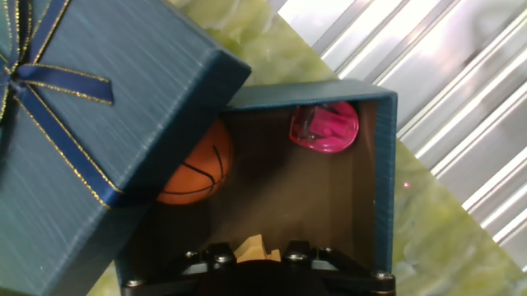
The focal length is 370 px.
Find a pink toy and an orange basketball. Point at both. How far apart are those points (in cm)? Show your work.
Pink toy: at (324, 123), depth ~ 23.5 cm
Orange basketball: at (196, 180), depth ~ 19.5 cm
Gap in the image plane ~ 8.0 cm
Depth gap = 23.5 - 19.5 = 4.0 cm
Total distance = sqrt(gap in the image plane**2 + depth gap**2) = sqrt(8.0**2 + 4.0**2) = 8.9 cm
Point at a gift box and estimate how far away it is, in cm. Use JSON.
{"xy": [121, 80], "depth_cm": 14.8}
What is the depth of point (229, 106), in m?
0.17
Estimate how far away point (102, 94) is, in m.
0.15
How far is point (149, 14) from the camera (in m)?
0.14
